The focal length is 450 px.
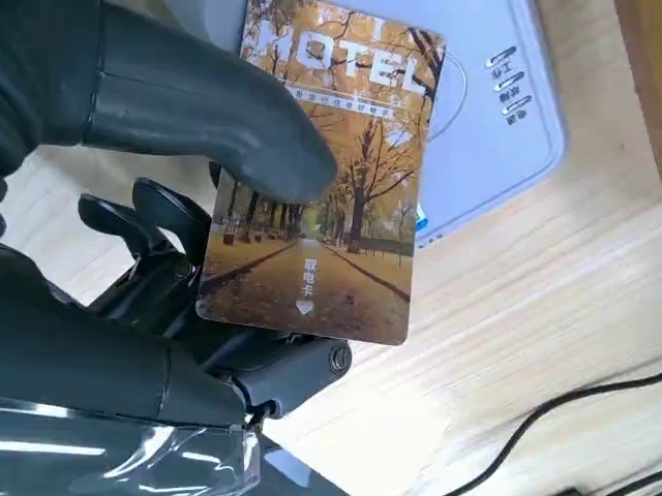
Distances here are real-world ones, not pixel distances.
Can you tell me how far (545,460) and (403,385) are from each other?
19.1 centimetres

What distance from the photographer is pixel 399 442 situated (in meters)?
0.353

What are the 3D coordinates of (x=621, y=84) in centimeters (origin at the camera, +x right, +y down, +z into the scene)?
(12.6, -7.1, 19.8)

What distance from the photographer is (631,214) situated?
24.5cm

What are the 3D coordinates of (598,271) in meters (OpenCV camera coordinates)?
(0.157, 0.014, 0.267)

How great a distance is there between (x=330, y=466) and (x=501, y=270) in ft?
0.716

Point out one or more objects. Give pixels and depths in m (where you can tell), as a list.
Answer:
- glossy flat card [352, 264]
- smooth white sensor [485, 115]: 0.158 m

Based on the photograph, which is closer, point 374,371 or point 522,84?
point 522,84

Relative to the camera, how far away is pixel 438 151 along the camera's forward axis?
0.165 meters

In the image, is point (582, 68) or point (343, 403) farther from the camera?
point (343, 403)

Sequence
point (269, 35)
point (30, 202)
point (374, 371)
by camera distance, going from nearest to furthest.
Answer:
point (269, 35)
point (30, 202)
point (374, 371)

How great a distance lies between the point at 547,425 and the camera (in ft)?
1.206

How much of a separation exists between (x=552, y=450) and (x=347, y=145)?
0.382 m

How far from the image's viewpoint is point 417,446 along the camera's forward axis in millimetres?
360

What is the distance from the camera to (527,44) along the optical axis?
0.478 ft

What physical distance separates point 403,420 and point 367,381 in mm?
60

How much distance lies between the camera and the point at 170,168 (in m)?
0.189

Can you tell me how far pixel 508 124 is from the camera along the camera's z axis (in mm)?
161
